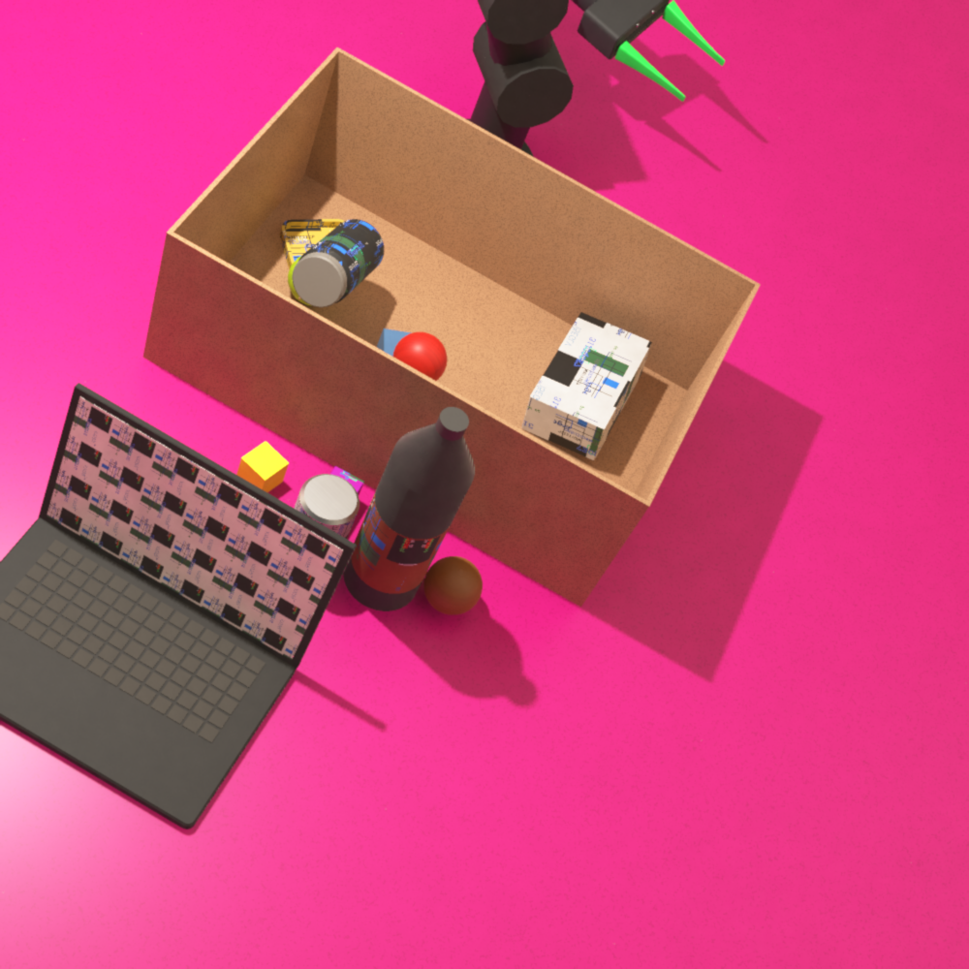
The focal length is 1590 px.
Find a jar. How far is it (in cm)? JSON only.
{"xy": [338, 263], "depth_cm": 184.9}
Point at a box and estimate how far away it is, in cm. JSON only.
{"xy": [586, 386], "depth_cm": 197.6}
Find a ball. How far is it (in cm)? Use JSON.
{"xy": [453, 585], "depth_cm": 176.7}
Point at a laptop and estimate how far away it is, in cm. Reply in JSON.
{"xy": [155, 609], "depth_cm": 169.8}
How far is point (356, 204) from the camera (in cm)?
213.3
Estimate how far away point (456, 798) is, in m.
1.691
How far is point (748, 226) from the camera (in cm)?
234.5
